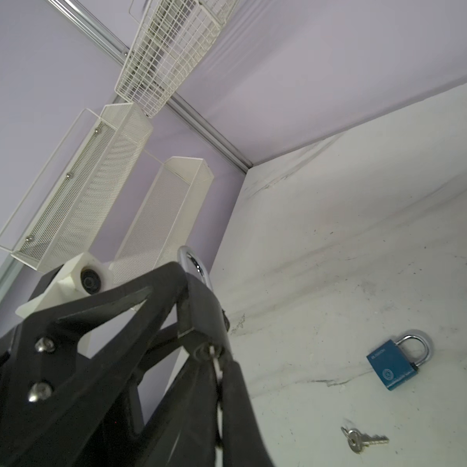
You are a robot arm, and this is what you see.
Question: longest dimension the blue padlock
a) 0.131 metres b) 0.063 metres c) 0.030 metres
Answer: b

